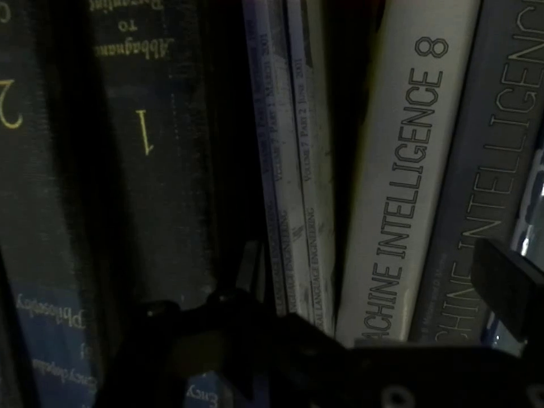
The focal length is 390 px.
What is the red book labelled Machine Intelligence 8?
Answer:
That book is white, not red.
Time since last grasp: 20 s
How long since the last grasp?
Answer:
20 seconds
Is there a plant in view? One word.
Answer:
No
Range to the thin journals at column 305, row 169? (in mm) Answer in JSON.
Answer:
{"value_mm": 172}
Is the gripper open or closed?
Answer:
It looks open.
Which is farther out, pixel column 185, row 141 or pixel column 313, row 319? Answer in JSON.
Answer:
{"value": "pixel column 313, row 319"}
